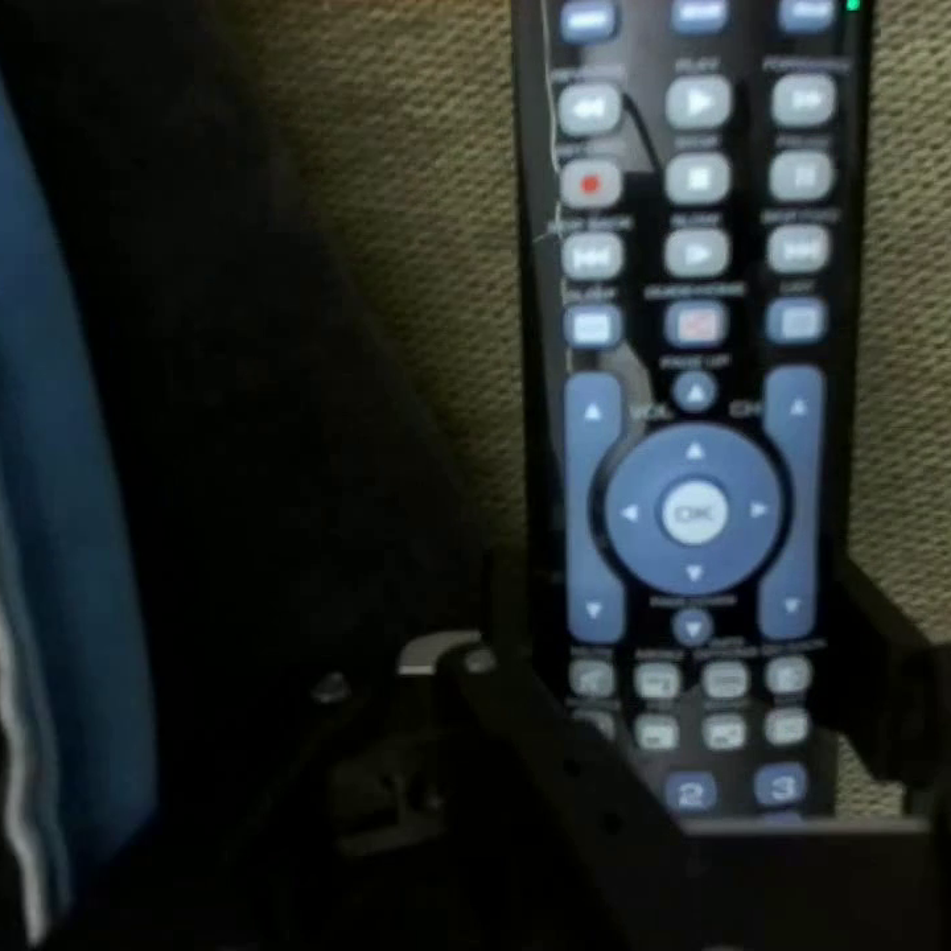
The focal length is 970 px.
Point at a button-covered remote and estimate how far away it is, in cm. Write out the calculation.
Position in the image: (692, 97)
Edge pixels: (528, 410), (851, 410)
Size in pixels = 851 - 528 = 323 px
Actual size ≈ 4.6 cm
Distance from the camera = focal length × actual size / size in pixels = 970 × 4.6 / 323 = 13.8 cm
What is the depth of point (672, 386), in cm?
13.5
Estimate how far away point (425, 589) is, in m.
0.146
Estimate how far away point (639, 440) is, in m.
0.137
